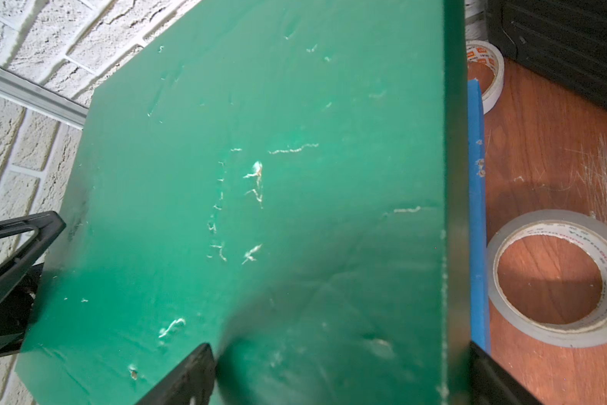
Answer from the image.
Input: Is the grey tape roll at pixel <564, 279> leftward or rightward of the gripper?
Output: Right
Input: how far in front of the tool tip is the grey tape roll at pixel <564, 279>, along the approach
I need it in mm.
Output: 119 millimeters
